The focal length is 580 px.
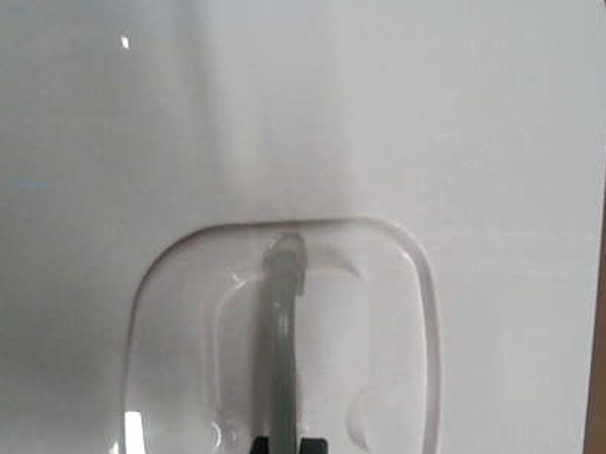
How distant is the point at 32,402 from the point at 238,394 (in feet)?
0.25

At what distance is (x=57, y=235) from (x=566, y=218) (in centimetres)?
24.6

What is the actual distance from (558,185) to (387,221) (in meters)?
0.10

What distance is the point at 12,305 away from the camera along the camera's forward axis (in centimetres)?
21.3

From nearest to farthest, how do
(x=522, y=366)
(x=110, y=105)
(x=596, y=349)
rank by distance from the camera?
1. (x=110, y=105)
2. (x=522, y=366)
3. (x=596, y=349)

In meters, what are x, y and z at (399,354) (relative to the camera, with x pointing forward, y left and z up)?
(0.262, -0.044, -0.058)

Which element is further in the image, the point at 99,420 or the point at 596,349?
the point at 596,349

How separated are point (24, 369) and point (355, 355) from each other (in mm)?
131

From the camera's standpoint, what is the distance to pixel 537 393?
30.7 cm

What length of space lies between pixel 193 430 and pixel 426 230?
0.14 m

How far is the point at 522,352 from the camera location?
0.31m

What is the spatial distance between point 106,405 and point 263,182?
106 mm

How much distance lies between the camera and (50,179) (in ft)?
0.70

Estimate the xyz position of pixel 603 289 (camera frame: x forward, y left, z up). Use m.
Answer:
(0.459, -0.244, -0.051)

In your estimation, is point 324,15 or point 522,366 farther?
point 522,366

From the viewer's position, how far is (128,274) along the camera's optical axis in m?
0.22

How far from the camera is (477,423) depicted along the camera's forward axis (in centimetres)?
28.9

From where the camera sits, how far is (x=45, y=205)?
21.4 cm

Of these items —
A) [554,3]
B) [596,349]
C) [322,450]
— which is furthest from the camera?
[596,349]

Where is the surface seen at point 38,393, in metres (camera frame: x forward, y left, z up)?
(0.217, 0.099, -0.062)

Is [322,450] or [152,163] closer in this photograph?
[322,450]

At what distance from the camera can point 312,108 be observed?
243mm

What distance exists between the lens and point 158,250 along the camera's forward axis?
0.738 feet
